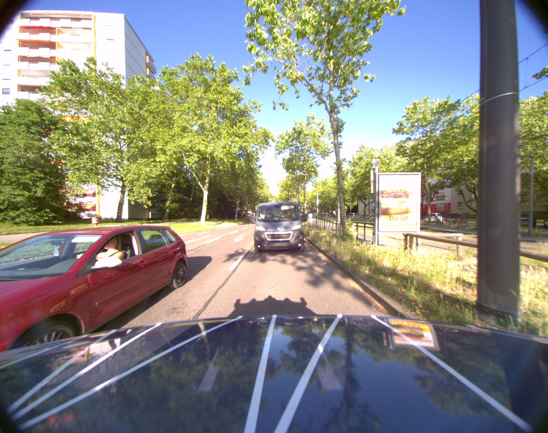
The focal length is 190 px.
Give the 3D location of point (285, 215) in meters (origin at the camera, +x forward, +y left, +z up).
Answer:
(9.64, -0.51, 0.17)

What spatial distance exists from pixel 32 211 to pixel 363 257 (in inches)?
903

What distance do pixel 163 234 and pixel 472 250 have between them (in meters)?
11.0

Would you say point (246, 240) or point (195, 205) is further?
point (195, 205)

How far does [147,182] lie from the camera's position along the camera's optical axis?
19.8 metres

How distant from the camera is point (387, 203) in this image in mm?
6289

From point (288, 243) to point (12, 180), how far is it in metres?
21.2

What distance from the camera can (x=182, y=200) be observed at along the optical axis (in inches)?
1599

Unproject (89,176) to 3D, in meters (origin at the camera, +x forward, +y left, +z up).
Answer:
(16.88, 16.29, 3.68)

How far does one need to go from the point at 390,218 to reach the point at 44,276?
8172 millimetres

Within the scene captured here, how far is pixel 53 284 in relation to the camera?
2.17m

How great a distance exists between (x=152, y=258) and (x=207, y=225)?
909 inches

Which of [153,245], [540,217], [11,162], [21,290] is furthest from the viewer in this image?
[540,217]

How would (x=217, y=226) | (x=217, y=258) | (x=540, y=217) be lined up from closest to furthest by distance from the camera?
(x=217, y=258) < (x=217, y=226) < (x=540, y=217)

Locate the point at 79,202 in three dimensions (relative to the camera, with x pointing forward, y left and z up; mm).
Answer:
(20403, 20777, 1662)

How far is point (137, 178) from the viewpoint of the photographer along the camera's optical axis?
60.7 ft

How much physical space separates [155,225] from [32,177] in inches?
390

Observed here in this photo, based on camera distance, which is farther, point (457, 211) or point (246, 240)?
point (457, 211)

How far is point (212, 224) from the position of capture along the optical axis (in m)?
31.0

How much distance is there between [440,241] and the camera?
5339 mm

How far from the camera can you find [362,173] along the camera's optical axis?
1220 inches

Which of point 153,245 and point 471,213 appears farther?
point 471,213

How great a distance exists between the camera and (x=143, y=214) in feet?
140
